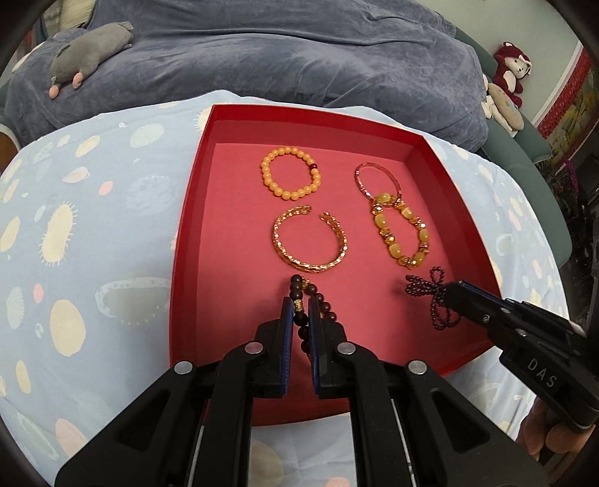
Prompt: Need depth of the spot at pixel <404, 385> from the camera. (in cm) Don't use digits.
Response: six centimetres

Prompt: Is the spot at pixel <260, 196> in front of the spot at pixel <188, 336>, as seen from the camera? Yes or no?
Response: no

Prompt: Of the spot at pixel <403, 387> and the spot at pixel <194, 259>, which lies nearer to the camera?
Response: the spot at pixel <403, 387>

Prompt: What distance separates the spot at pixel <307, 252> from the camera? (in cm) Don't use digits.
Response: eighteen centimetres

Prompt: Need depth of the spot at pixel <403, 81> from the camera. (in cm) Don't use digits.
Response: sixty-five centimetres

